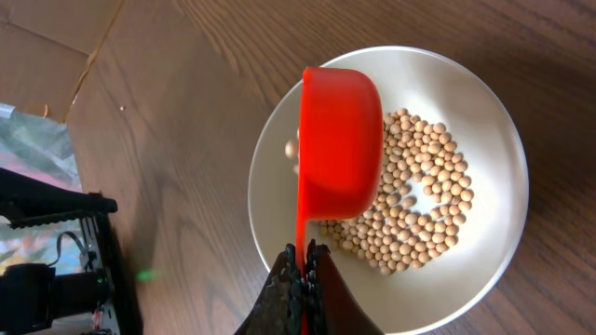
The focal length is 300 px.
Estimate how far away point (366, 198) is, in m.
0.097
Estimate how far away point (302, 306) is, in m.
0.069
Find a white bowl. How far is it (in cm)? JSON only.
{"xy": [413, 301], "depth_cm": 17.9}
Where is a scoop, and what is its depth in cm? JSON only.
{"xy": [340, 110], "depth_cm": 9.5}
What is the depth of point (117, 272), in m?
0.503
